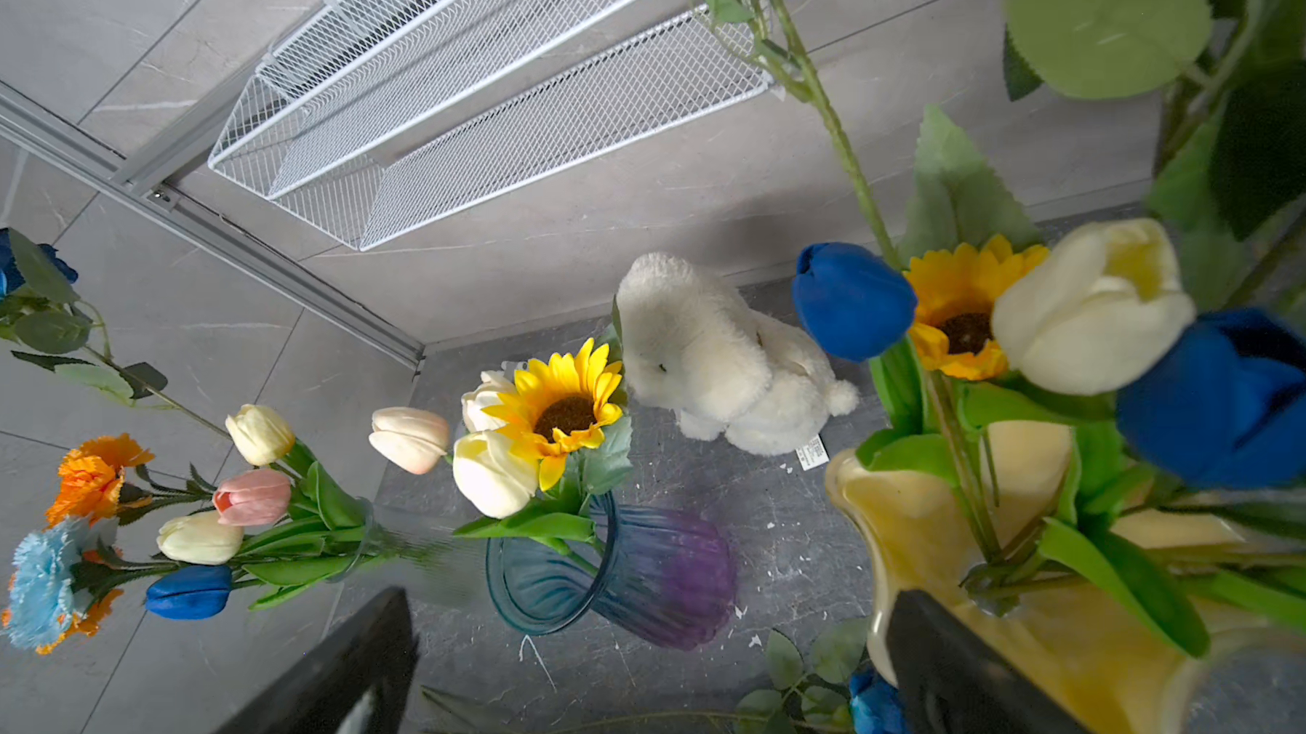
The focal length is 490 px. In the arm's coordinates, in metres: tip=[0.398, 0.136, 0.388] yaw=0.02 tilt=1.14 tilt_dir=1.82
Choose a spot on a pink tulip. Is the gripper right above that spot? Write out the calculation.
Pink tulip: at (251, 498)
Going straight down, the gripper lands at: (874, 680)
Gap right in the image ≈ -0.341 m
Gap up in the image ≈ 0.089 m
Image right, in the arm's axes = (cos(yaw), sin(yaw)) = (cos(0.02), sin(0.02)) = (1.000, 0.020)
Image up, in the arm's axes = (-sin(yaw), cos(yaw)) = (-0.020, 1.000)
Move = gap right × image right + gap up × image up = -0.341 × (1.000, 0.020) + 0.089 × (-0.020, 1.000) = (-0.343, 0.082) m
Goal = tip + move = (0.398, 0.136) + (-0.343, 0.082) = (0.055, 0.218) m
Length of the move = √((-0.343)² + 0.082²) = 0.353 m
Lined up (within 0.02 m)? 0.353 ≥ 0.02, so no
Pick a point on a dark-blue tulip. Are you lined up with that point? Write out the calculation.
Dark-blue tulip: at (853, 298)
Going straight down, the gripper lands at: (874, 680)
Gap right in the image ≈ 0.048 m (as if seen from straight overhead; perspective puts the point's pixel left of the landing spot)
Gap up in the image ≈ 0.085 m
Image right, in the arm's axes = (cos(yaw), sin(yaw)) = (cos(0.02), sin(0.02)) = (1.000, 0.020)
Image up, in the arm's axes = (-sin(yaw), cos(yaw)) = (-0.020, 1.000)
Move = gap right × image right + gap up × image up = 0.048 × (1.000, 0.020) + 0.085 × (-0.020, 1.000) = (0.046, 0.086) m
Goal = tip + move = (0.398, 0.136) + (0.046, 0.086) = (0.444, 0.222) m
Length of the move = √(0.046² + 0.086²) = 0.098 m
Lined up (within 0.02 m)? 0.098 ≥ 0.02, so no
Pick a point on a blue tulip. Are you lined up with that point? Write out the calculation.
Blue tulip: at (188, 594)
Going straight down, the gripper lands at: (874, 680)
Gap right in the image ≈ -0.387 m
Gap up in the image ≈ 0.039 m
Image right, in the arm's axes = (cos(yaw), sin(yaw)) = (cos(0.02), sin(0.02)) = (1.000, 0.020)
Image up, in the arm's axes = (-sin(yaw), cos(yaw)) = (-0.020, 1.000)
Move = gap right × image right + gap up × image up = -0.387 × (1.000, 0.020) + 0.039 × (-0.020, 1.000) = (-0.388, 0.031) m
Goal = tip + move = (0.398, 0.136) + (-0.388, 0.031) = (0.010, 0.167) m
Length of the move = √((-0.388)² + 0.031²) = 0.389 m
Lined up (within 0.02 m)? 0.389 ≥ 0.02, so no
